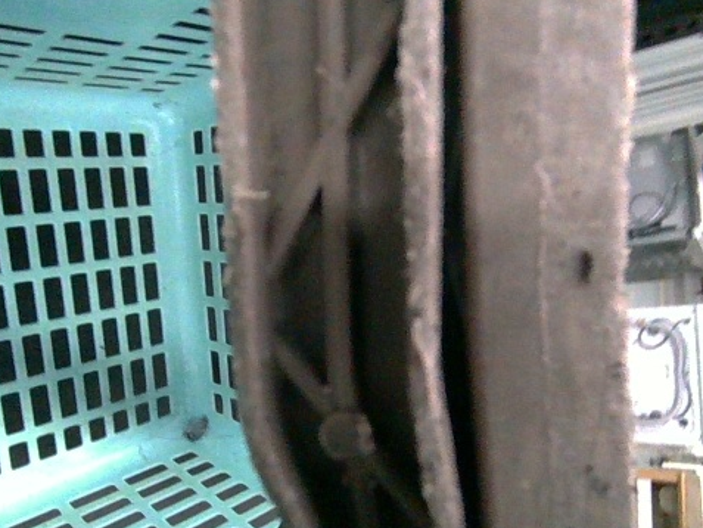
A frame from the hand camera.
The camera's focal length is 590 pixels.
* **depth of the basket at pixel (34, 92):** 28 cm.
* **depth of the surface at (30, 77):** 26 cm.
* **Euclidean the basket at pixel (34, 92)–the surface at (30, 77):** 2 cm.
